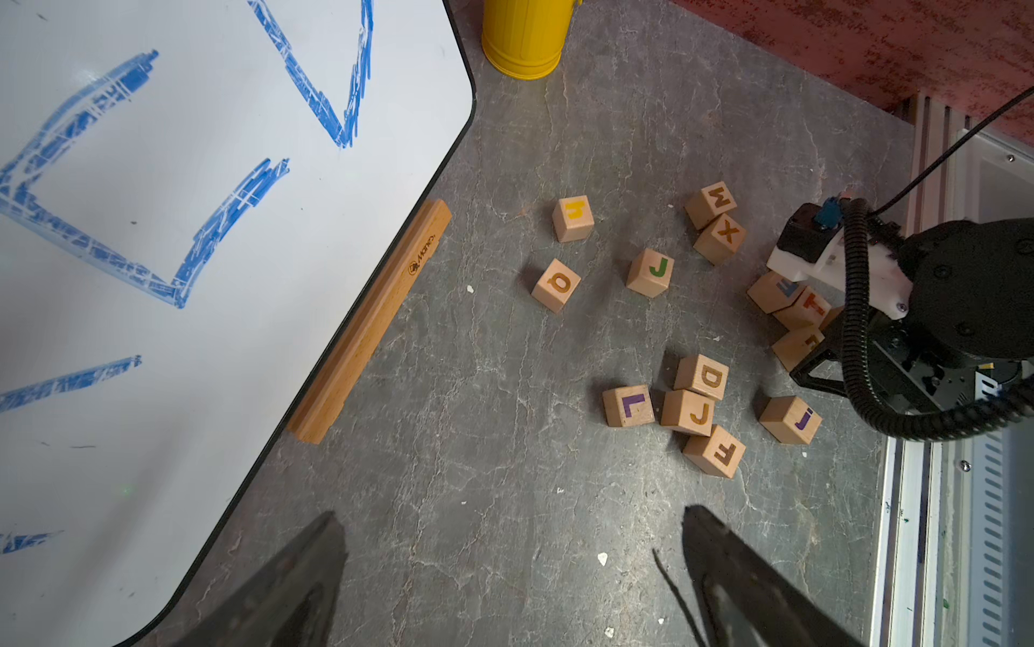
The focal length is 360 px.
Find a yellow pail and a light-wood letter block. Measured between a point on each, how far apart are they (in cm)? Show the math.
Yellow pail: pixel (525, 25), depth: about 35.3 cm
Light-wood letter block: pixel (554, 288), depth: about 31.8 cm
Gap across the image: about 24.4 cm
Depth gap = 35.3 - 31.8 = 3.5 cm
Total distance = sqrt(gap across the image^2 + depth gap^2) = sqrt(24.4^2 + 3.5^2) = 24.6 cm
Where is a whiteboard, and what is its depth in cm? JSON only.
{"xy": [228, 144], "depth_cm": 17.4}
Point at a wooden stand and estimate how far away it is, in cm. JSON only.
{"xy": [321, 405], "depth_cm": 24.2}
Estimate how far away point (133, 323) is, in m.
0.162
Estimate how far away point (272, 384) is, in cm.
22.9
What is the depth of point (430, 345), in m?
0.321
